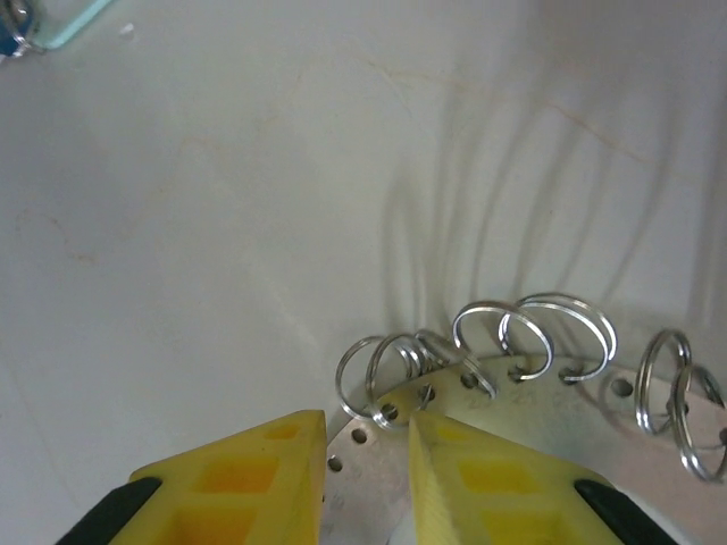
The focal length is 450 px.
Going by depth from the camera, is the point at [42, 419] the nearer one relative to the point at [337, 100]? (yes/no) -> no
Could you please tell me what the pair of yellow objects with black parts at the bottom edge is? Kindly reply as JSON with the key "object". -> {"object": "gripper fingers"}
Compare the depth of the spot at [203, 193] and the point at [567, 224]. Which is farther? -> the spot at [203, 193]
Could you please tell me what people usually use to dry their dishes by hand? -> A tea towel
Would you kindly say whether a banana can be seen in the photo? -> No, there is no banana to be seen in the photo.
how far away is the spot at [227, 170] from the spot at [203, 193]
I need it in cm. -> 1.0cm
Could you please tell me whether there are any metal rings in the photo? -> Yes, there are several metal rings in the photo.
